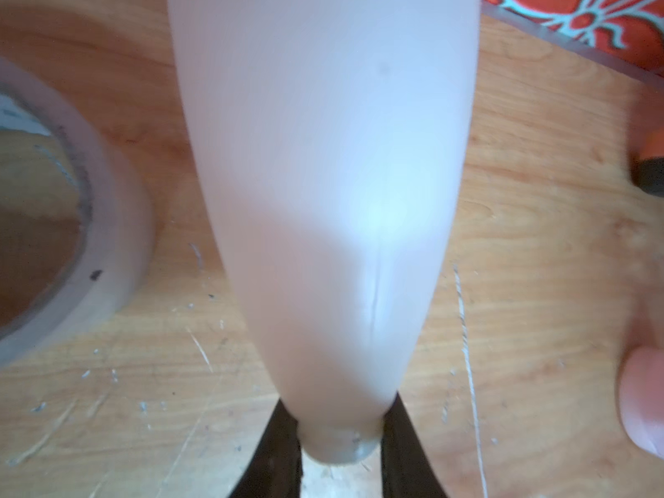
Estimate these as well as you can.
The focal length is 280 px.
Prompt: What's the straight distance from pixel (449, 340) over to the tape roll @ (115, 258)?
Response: That's roughly 18.3 cm.

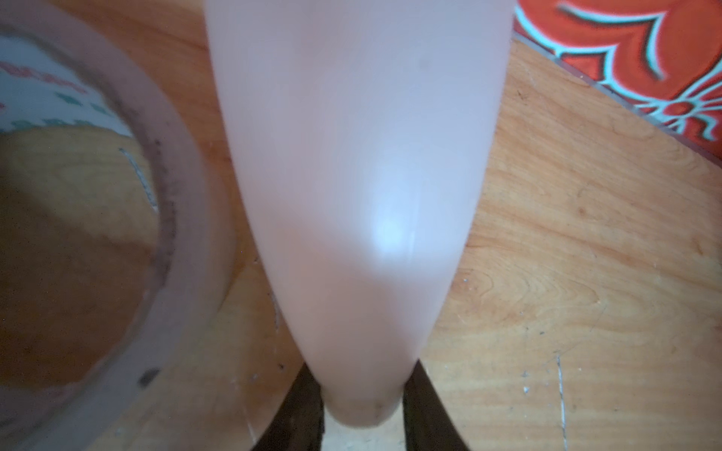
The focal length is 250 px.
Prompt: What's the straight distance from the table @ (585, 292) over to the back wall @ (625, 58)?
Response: That's roughly 18.6 cm.

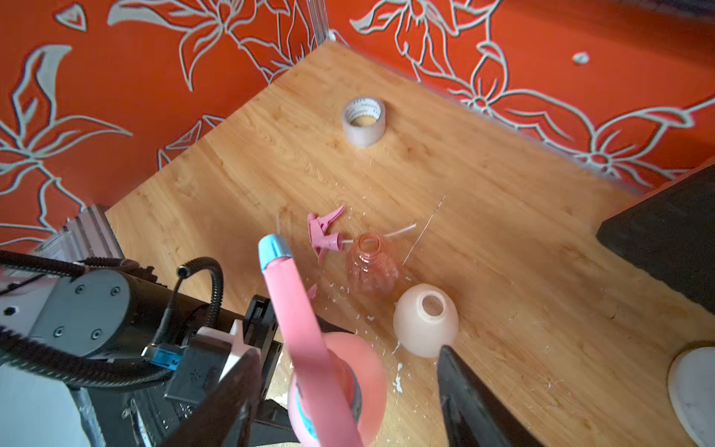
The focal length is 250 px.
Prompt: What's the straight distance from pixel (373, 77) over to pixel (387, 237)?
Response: That's roughly 40.9 cm.

